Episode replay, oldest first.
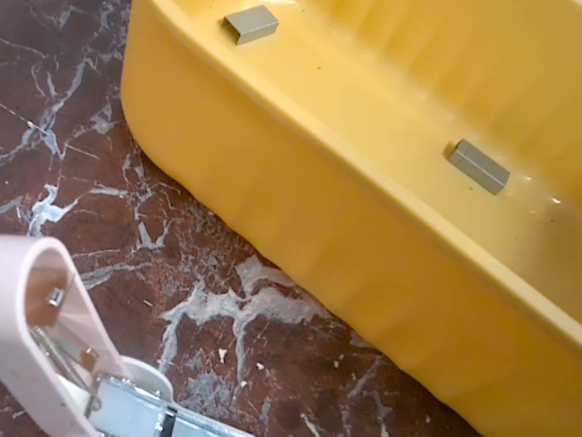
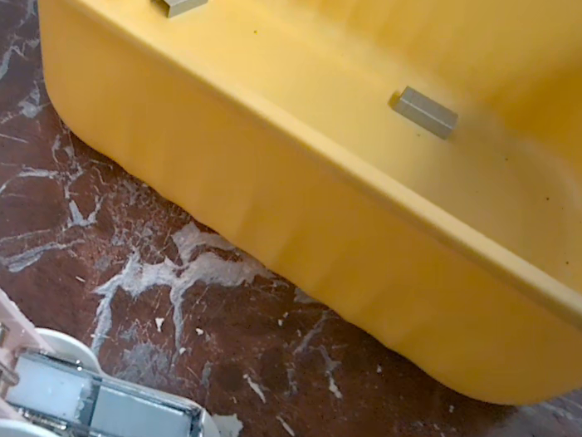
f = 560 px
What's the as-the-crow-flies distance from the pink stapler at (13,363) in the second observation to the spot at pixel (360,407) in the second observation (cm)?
11.4 centimetres

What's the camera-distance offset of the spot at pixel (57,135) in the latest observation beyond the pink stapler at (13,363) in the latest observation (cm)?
7.9 centimetres

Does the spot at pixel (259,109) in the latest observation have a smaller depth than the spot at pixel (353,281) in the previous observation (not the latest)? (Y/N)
Y

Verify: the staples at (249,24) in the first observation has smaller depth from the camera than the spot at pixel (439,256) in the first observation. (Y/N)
N

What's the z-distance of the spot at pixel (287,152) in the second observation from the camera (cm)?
15.9 centimetres

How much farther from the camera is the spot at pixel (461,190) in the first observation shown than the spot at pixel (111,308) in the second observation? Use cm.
11.2 centimetres

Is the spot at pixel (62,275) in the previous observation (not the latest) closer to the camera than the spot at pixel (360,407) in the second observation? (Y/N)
Y

